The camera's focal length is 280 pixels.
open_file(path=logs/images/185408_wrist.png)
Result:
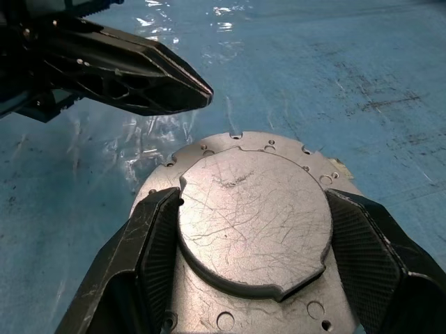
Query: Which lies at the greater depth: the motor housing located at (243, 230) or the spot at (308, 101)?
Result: The spot at (308, 101)
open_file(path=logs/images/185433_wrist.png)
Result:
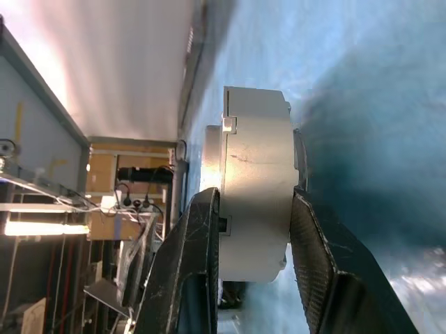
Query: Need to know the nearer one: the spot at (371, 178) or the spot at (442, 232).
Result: The spot at (442, 232)
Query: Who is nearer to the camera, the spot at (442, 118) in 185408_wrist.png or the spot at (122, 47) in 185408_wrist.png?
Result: The spot at (122, 47) in 185408_wrist.png
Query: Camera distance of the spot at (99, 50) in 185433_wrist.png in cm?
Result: About 78.9 cm
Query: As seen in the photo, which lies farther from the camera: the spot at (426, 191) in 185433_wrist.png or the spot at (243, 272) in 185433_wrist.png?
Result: The spot at (243, 272) in 185433_wrist.png
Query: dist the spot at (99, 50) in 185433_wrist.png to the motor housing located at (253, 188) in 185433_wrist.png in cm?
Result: About 85.9 cm
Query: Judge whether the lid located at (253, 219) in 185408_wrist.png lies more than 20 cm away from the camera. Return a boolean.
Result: False
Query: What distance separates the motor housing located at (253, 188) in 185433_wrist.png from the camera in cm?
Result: About 9.2 cm
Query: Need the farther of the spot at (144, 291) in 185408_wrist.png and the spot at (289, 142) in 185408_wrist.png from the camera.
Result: The spot at (289, 142) in 185408_wrist.png
